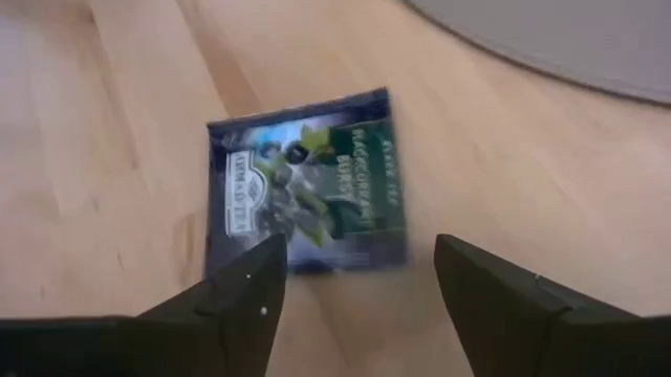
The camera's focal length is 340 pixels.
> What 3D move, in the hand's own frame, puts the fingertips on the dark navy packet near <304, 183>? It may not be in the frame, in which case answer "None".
left 2.2 cm; up 1.3 cm; forward 2.5 cm
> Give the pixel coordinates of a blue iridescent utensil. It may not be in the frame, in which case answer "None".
None
